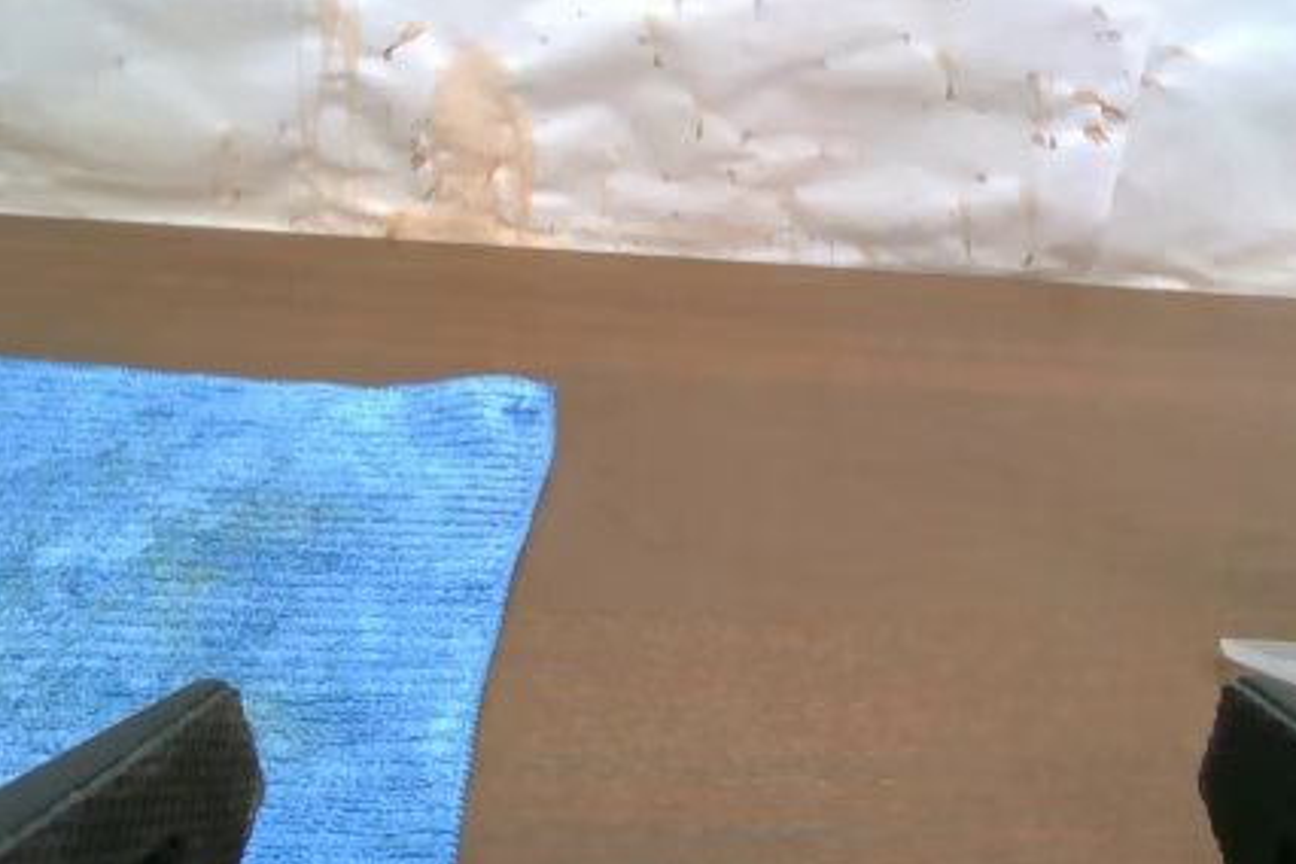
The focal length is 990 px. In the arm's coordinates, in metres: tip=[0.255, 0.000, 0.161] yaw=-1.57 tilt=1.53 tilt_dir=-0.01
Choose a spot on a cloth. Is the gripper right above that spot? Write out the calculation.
Cloth: at (62, 540)
Spot straight below the gripper: below the picture
Offset right in the picture ≈ -0.233 m
Offset up in the picture ≈ 0.199 m
Picture right, in the arm's axes = (cos(yaw), sin(yaw)) = (cos(-1.57), sin(-1.57)) = (0.001, -1.000)
Picture up, in the arm's axes = (-sin(yaw), cos(yaw)) = (1.000, 0.001)
Move = offset right × picture right + offset up × picture up = -0.233 × (0.001, -1.000) + 0.199 × (1.000, 0.001) = (0.199, 0.233) m
New position = tip + move = (0.255, 0.000) + (0.199, 0.233) = (0.454, 0.233) m
Distance to move = √(0.199² + 0.233²) = 0.306 m
Lined up (within 0.02 m)? 0.306 ≥ 0.02, so no
